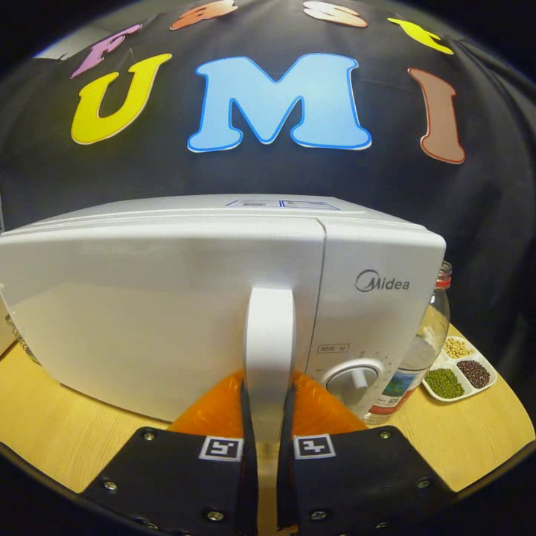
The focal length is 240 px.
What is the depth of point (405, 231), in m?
0.104
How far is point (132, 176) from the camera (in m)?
0.423
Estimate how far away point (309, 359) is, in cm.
13.3
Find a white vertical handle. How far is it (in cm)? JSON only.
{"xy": [269, 318], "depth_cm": 10.3}
